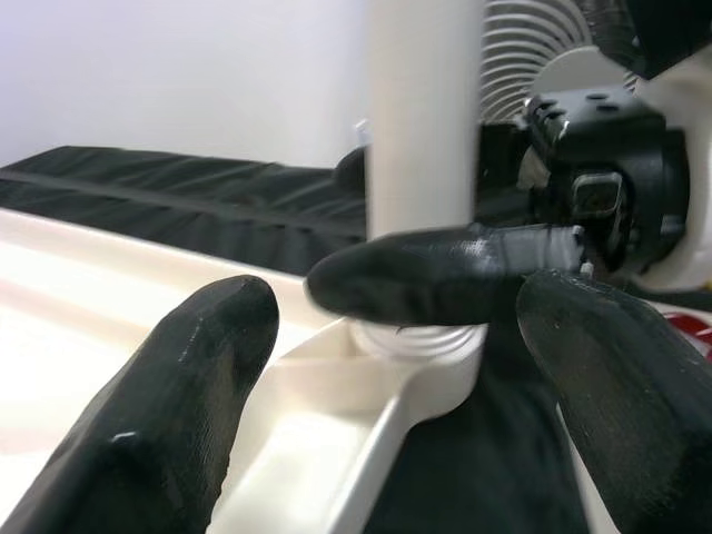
Q: Does the spot at (506, 79) appear deeper in the image than the spot at (574, 249)? Answer yes or no.
A: yes
Q: From where this photo was taken, how far away is the spot at (283, 517)? In centimeters, please. Leave out the unit.
A: 14.5
Q: Is the spot at (122, 377) further back in the scene than the spot at (197, 224)? Answer yes or no.
A: no
